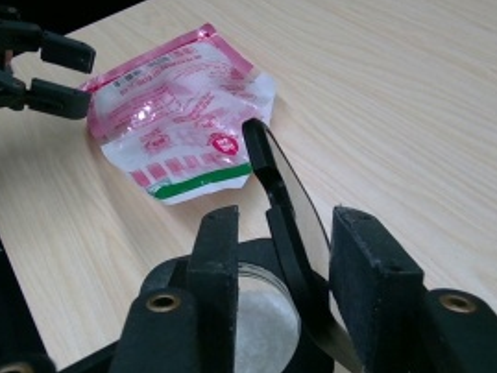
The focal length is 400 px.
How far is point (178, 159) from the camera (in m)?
0.289
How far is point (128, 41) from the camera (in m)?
0.454
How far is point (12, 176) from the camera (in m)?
0.345
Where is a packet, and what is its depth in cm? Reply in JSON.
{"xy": [176, 98], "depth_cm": 34.4}
